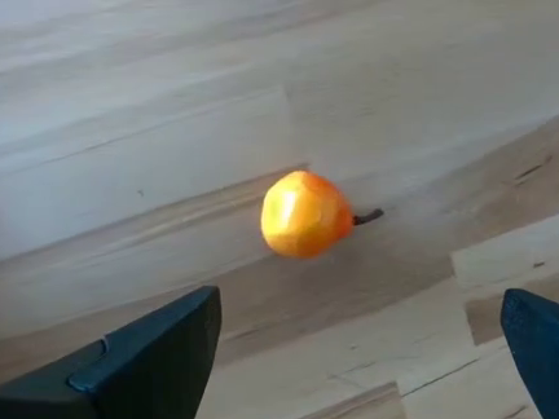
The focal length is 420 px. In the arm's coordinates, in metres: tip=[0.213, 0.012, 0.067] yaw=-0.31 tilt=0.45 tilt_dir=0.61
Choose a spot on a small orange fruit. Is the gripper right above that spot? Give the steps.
Small orange fruit: at (307, 215)
Where the gripper would land: (301, 282)
Offset right in the picture ≈ -0.003 m
Offset up in the picture ≈ 0.026 m
Picture right, in the arm's axes = (cos(yaw), sin(yaw)) = (cos(-0.31), sin(-0.31)) = (0.952, -0.305)
Picture up, in the arm's axes = (-sin(yaw), cos(yaw)) = (0.305, 0.952)
Move = offset right × picture right + offset up × picture up = -0.003 × (0.952, -0.305) + 0.026 × (0.305, 0.952) = (0.005, 0.026) m
New position = tip + move = (0.213, 0.012) + (0.005, 0.026) = (0.218, 0.038) m
Distance to move = √(0.005² + 0.026²) = 0.026 m
Lined up (within 0.02 m)? 0.026 ≥ 0.02, so no
